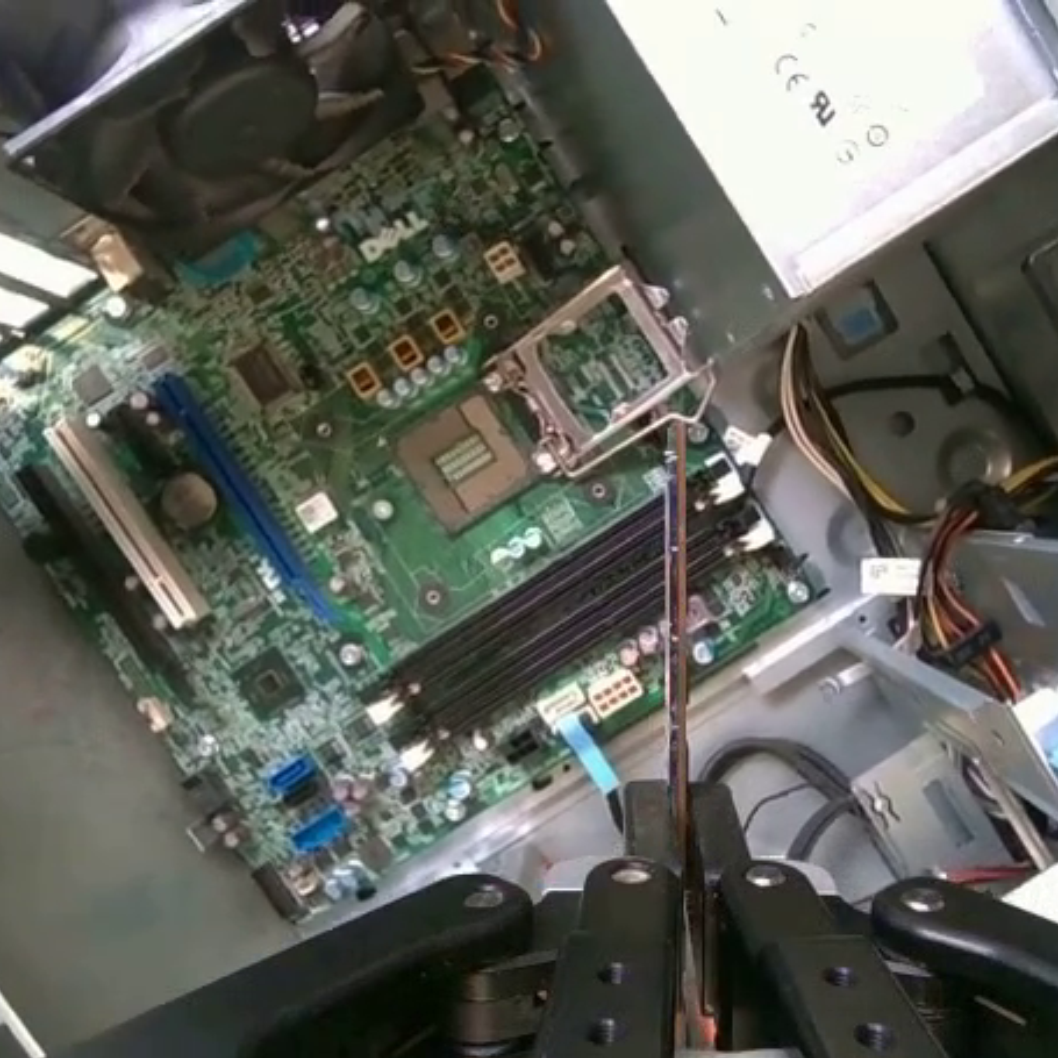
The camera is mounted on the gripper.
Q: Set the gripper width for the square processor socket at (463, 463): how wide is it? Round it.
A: 4 cm
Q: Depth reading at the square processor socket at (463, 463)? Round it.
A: 35 cm
